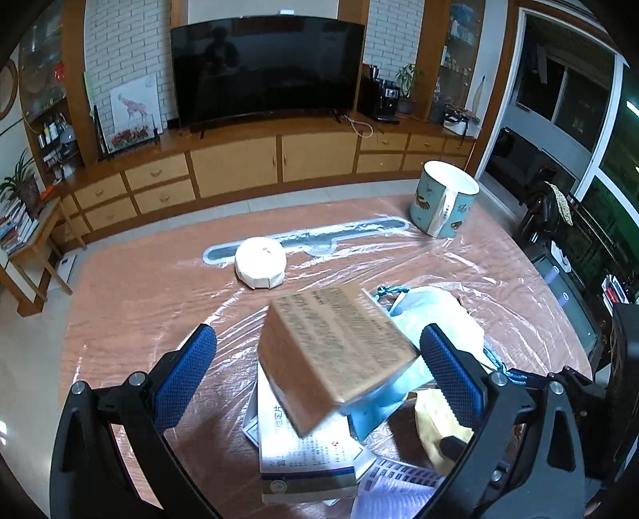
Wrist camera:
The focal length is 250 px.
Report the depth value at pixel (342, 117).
Around 158.2 cm.
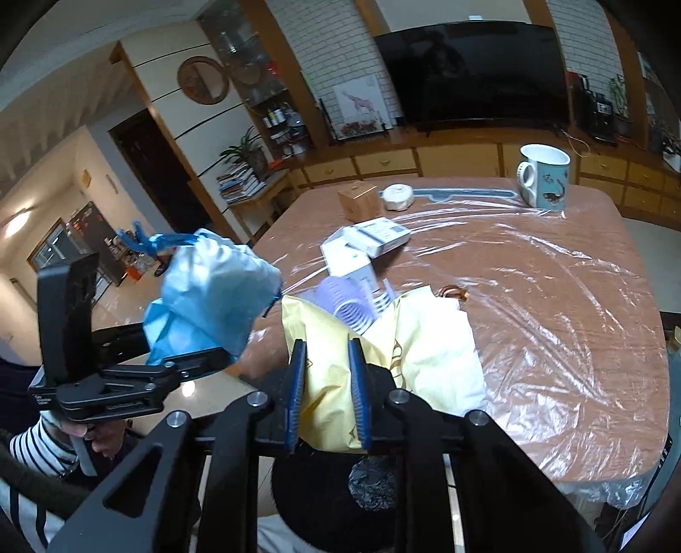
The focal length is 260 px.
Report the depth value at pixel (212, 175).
Around 179.7 cm.
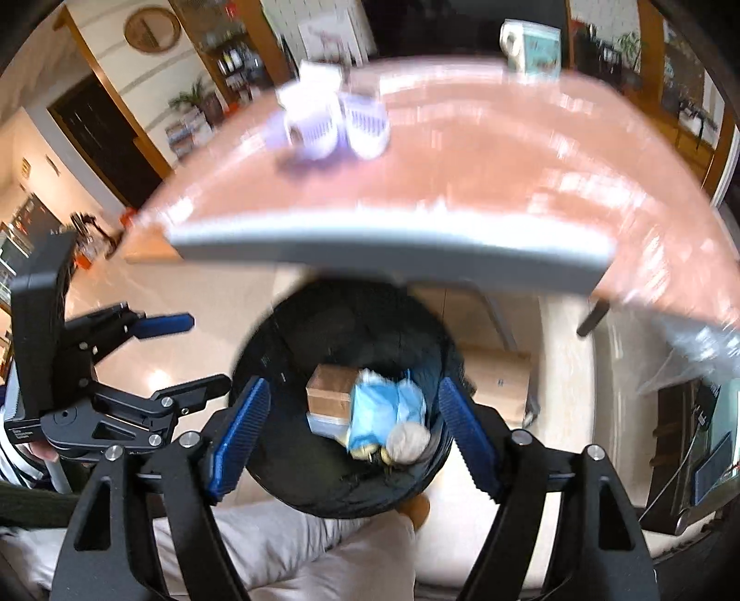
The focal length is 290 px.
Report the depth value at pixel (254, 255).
Around 18.7 cm.
